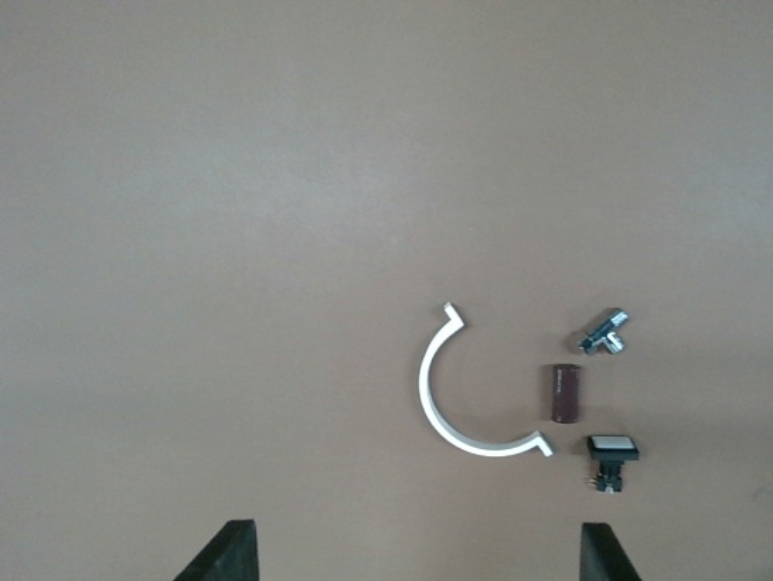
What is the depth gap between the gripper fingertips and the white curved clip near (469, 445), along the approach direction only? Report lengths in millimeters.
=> Approximately 439 millimeters.
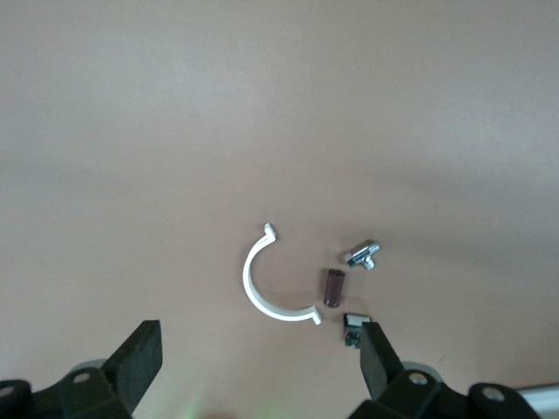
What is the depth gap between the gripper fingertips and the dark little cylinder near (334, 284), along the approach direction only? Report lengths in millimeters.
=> Approximately 405 millimeters.
